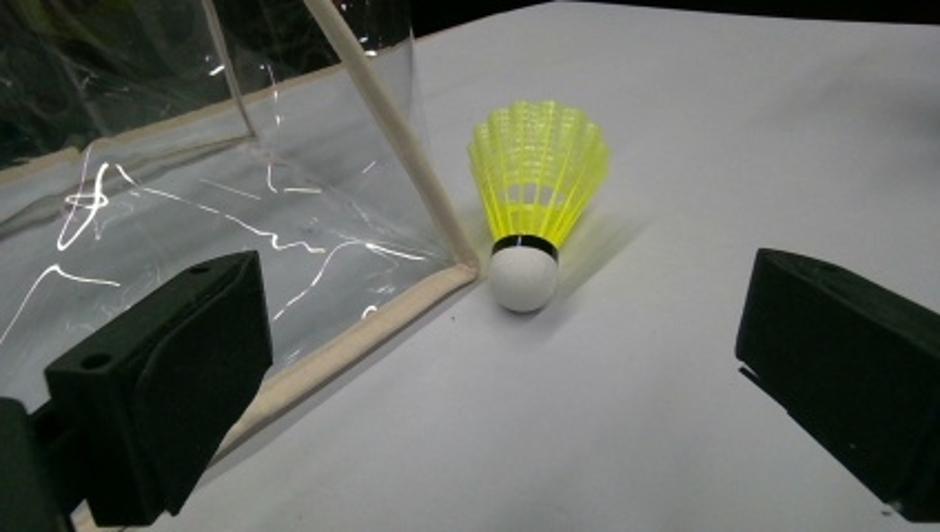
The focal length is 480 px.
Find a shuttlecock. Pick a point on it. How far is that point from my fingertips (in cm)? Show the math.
Where the fingertips would meet: pixel (511, 298), depth ≈ 11.4 cm
Shuttlecock: pixel (537, 149), depth ≈ 19.8 cm
Forward = object depth - fingertip depth = 19.8 - 11.4 = 8.4 cm
Right of the fingertips ≈ 1.8 cm
Down from the fingertips ≈ -5.5 cm
Distance = √(forward² + right² + down²) = √(8.4² + 1.8² + (-5.5)²) = 10.2 cm
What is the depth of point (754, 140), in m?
0.294
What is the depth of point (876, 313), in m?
0.064
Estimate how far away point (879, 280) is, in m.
0.190
